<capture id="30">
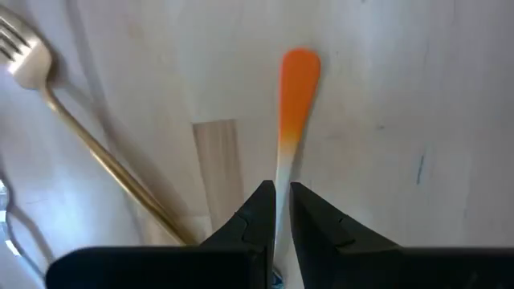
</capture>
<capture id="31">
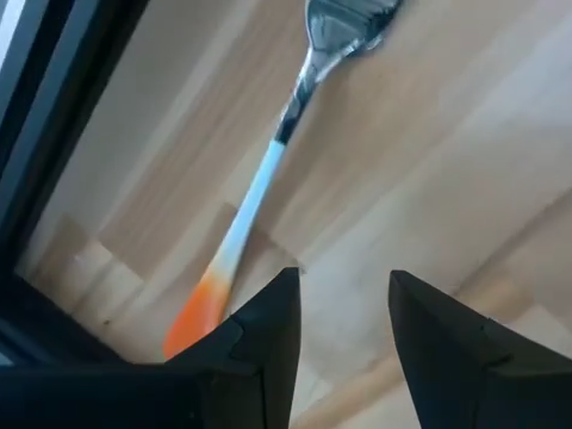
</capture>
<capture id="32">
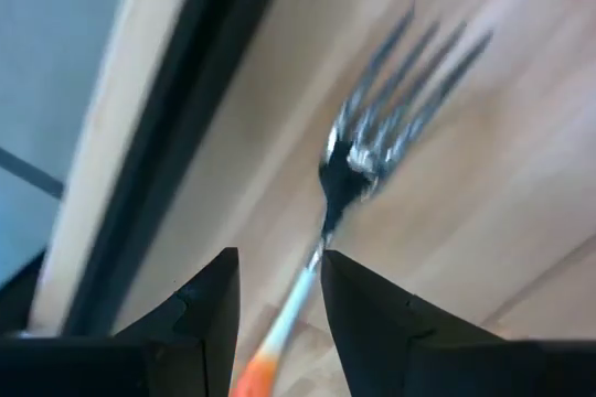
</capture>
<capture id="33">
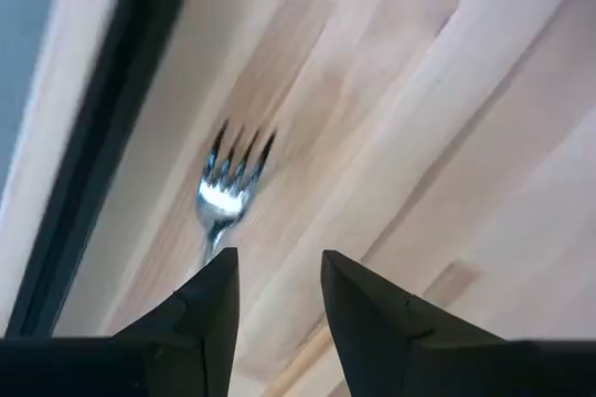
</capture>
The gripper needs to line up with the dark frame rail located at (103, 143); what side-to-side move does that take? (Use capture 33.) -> left 0.069 meters
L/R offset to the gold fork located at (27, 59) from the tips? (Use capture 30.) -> left 0.128 meters
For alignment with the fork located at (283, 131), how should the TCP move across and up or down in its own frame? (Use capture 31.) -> left 0.019 meters, up 0.040 meters
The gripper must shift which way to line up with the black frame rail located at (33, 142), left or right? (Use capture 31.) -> left
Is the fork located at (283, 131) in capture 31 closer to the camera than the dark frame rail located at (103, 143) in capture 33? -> yes
